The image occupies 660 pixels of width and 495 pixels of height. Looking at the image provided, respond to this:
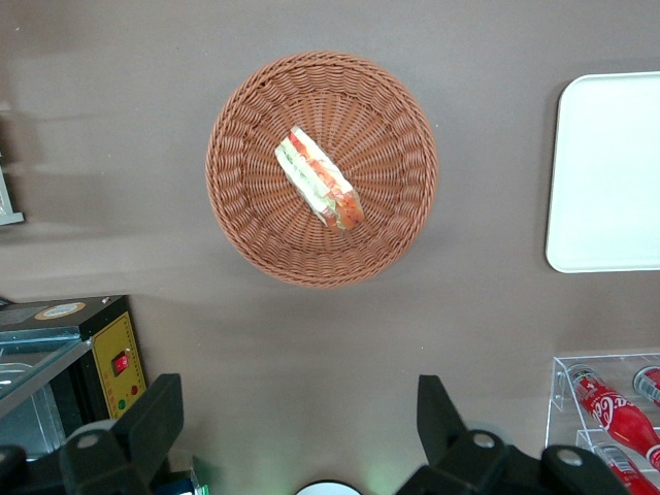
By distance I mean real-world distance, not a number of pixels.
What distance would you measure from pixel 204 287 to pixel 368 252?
0.837ft

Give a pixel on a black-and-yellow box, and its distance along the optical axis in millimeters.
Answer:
(116, 362), 563 millimeters

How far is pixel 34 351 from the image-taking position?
499 mm

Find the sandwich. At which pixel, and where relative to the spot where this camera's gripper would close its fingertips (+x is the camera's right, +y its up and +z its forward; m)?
(319, 180), offset (-0.003, 0.134, 0.289)

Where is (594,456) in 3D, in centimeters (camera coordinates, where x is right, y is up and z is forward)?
(6.4, -5.0, 9.7)

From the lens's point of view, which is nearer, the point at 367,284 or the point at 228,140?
the point at 228,140

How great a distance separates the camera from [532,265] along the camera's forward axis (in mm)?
582

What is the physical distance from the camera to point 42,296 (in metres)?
0.617

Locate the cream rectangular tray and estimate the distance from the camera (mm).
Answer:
[608,175], 545 mm

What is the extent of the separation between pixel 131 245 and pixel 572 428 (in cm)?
75.4

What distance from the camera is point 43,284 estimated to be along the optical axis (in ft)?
2.008

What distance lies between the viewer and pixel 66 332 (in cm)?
49.7

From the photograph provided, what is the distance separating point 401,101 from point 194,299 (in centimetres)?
41.1

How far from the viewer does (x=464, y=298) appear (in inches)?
23.55

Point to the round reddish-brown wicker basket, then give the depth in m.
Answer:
[248, 221], 0.551 m

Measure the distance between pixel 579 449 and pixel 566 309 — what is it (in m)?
0.579

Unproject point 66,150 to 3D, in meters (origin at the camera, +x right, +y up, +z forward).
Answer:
(-0.377, 0.145, 0.562)

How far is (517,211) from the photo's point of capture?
0.564 meters

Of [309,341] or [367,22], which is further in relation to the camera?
[309,341]

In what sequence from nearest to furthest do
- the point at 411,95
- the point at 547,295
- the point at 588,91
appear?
the point at 411,95, the point at 588,91, the point at 547,295

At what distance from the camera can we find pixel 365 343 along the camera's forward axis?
2.040ft
